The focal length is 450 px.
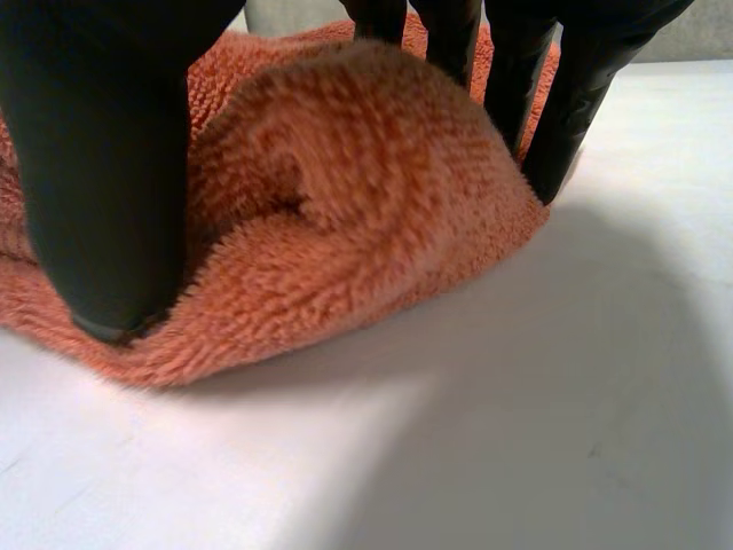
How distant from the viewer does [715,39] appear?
0.489 metres

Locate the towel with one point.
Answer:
[367,185]
